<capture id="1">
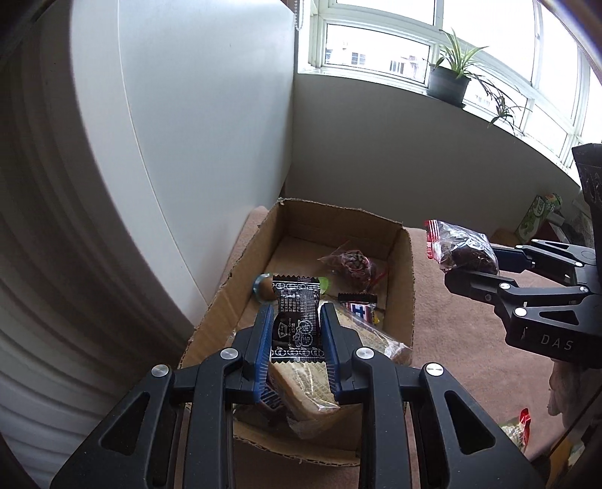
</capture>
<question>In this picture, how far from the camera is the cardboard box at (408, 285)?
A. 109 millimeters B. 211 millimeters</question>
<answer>B.</answer>
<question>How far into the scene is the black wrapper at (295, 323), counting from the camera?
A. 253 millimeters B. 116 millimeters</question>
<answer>B.</answer>
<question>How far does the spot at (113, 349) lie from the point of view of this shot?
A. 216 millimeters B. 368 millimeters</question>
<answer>A.</answer>
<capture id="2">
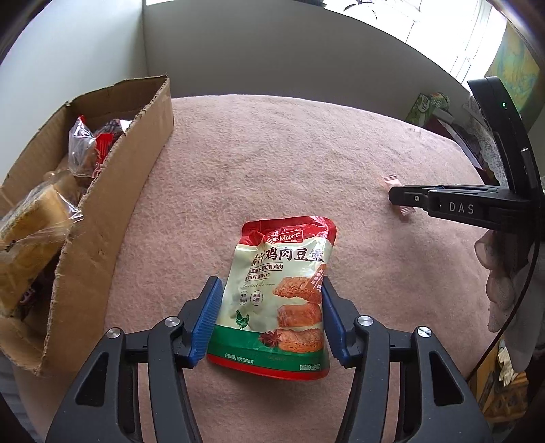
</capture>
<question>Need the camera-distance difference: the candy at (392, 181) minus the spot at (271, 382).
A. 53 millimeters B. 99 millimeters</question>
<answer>B.</answer>
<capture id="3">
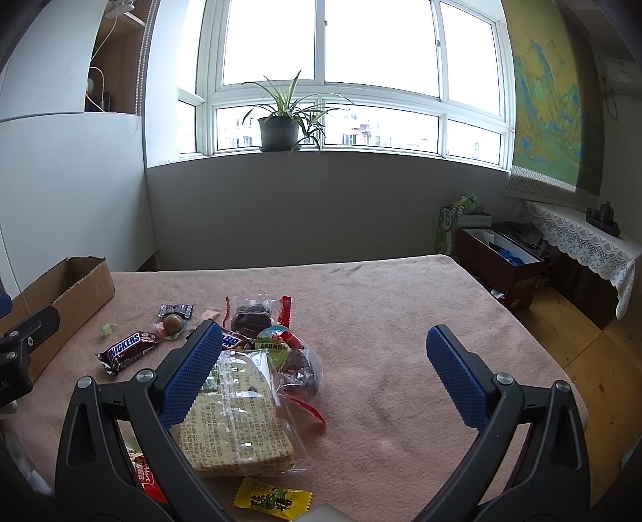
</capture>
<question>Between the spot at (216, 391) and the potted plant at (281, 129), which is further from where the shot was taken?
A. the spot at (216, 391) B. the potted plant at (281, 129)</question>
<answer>B.</answer>
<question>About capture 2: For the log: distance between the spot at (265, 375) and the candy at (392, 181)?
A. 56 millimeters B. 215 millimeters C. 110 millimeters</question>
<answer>B.</answer>
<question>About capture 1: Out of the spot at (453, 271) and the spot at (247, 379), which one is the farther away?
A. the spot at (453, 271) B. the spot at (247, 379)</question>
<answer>A.</answer>
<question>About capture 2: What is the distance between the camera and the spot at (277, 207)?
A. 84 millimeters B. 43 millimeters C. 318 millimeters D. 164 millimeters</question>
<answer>D.</answer>
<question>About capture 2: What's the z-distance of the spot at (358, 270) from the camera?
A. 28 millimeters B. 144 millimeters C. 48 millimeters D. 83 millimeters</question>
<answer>B.</answer>
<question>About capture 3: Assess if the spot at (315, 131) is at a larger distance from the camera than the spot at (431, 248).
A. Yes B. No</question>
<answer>B.</answer>
